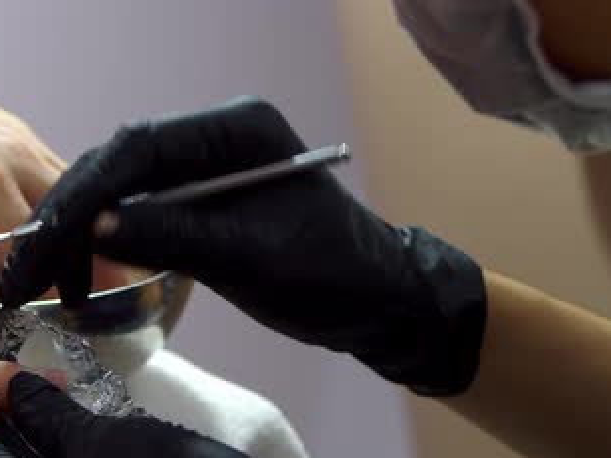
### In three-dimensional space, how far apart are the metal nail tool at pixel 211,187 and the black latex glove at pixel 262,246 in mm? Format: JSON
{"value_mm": 30}

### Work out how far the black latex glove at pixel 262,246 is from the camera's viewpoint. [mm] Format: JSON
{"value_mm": 708}

